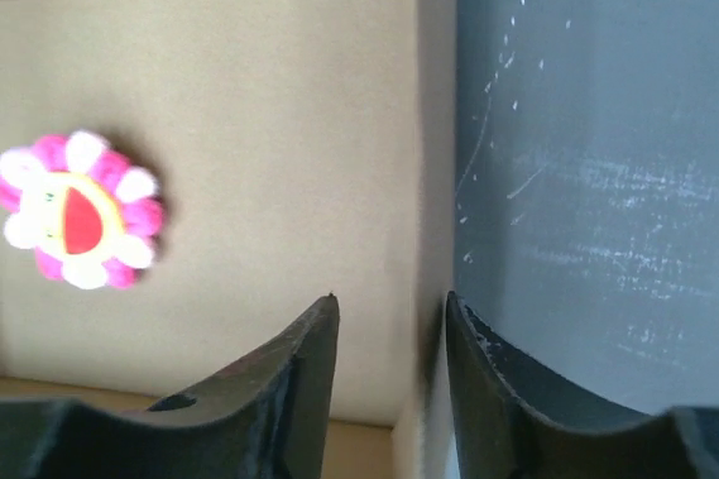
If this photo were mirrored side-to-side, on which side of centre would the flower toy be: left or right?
Right.
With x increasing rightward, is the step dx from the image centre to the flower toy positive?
No.
